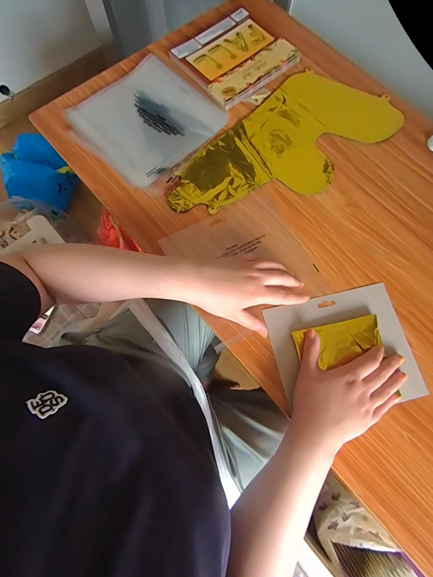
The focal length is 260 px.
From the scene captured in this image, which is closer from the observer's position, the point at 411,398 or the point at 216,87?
the point at 411,398

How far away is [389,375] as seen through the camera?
0.347 metres

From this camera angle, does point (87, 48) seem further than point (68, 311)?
Yes

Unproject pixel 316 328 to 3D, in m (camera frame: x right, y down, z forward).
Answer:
(0.142, 0.056, 0.369)

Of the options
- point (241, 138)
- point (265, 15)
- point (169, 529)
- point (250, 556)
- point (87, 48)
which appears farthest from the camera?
point (87, 48)

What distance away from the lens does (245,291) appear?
332mm

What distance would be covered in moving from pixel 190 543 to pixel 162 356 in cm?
35.3

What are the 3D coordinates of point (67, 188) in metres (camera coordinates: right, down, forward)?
(-0.665, -0.447, 1.162)

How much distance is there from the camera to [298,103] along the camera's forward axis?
0.474m

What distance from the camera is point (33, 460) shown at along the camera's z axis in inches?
7.10

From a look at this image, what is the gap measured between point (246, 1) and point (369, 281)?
60.6cm

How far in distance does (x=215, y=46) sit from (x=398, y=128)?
0.370m

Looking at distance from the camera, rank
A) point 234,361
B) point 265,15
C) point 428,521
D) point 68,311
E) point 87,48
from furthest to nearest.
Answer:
point 87,48
point 234,361
point 68,311
point 265,15
point 428,521

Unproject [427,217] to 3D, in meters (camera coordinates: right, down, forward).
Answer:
(0.343, -0.115, 0.423)

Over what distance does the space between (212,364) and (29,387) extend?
67.5cm

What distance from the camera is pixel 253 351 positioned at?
0.361m

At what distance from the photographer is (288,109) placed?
0.471 metres

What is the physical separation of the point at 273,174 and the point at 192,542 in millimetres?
479

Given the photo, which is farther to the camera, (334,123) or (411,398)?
(334,123)

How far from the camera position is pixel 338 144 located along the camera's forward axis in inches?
18.08

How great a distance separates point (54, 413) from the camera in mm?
209

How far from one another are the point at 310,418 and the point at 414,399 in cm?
17.1

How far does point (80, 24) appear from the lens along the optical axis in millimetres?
1137
